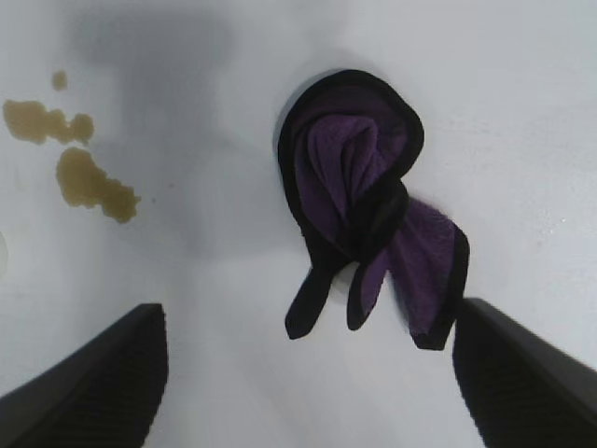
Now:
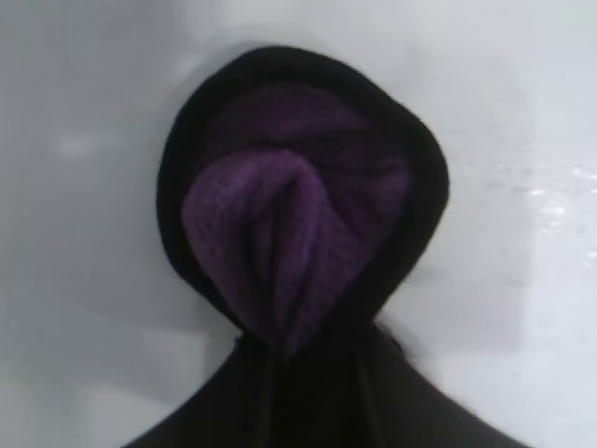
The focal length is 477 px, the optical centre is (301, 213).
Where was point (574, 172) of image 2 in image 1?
[468, 125]
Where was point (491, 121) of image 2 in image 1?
[422, 97]
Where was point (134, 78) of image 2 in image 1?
[232, 74]
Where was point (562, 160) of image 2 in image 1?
[461, 119]
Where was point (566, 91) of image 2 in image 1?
[463, 81]
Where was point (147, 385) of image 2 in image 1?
[227, 248]
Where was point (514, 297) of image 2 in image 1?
[435, 197]
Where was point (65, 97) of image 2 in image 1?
[195, 84]
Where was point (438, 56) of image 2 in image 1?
[393, 62]
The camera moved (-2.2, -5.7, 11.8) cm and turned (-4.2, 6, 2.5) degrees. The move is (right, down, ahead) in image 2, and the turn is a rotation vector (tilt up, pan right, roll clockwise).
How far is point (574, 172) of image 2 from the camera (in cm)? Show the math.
In image 1: (468, 125)
Lens distortion: small
Corrected for the turn = (468, 125) rotated by (4.2, -6, -2.5) degrees = (411, 85)
Disparity in x = 411 − 574 = -163 px
Pixels from centre = 411 − 301 = 110 px
Depth = (focal length × move right − pixels from centre × move ahead) / disparity = (477 × (-2.2) − 110 × 11.8) / (-163) = (-1049.4 − 1298) / (-163) = -2347.4 / (-163) = 14.4 cm
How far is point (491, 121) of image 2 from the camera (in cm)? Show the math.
In image 1: (422, 97)
Lens distortion: small
Corrected for the turn = (422, 97) rotated by (4.2, -6, -2.5) degrees = (366, 58)
Disparity in x = 366 − 491 = -125 px
Pixels from centre = 366 − 301 = 65 px
Depth = (focal length × move right − pixels from centre × move ahead) / disparity = (477 × (-2.2) − 65 × 11.8) / (-125) = (-1049.4 − 767) / (-125) = -1816.4 / (-125) = 14.5 cm
